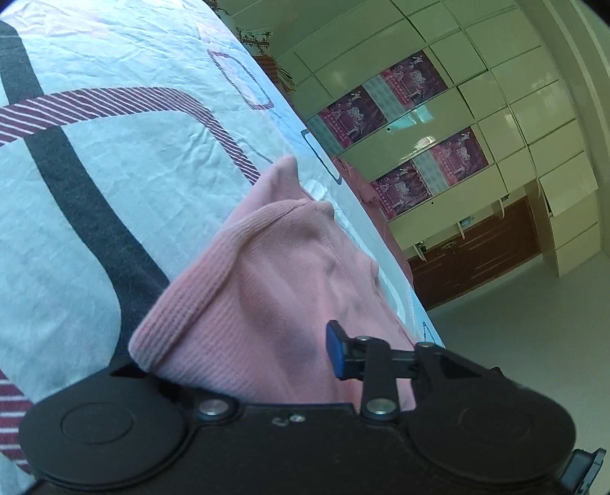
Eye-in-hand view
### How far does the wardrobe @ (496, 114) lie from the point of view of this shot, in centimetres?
The wardrobe @ (496, 114) sits about 173.9 cm away.

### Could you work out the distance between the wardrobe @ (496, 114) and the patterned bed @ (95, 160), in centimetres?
My estimate is 268.2 cm.

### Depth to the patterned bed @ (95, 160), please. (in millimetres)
Looks like 103 mm.

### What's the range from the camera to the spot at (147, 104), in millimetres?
Depth: 149 mm.

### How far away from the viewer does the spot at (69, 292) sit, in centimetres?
Close to 7.4 cm.

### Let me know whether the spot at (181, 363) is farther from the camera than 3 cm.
Yep

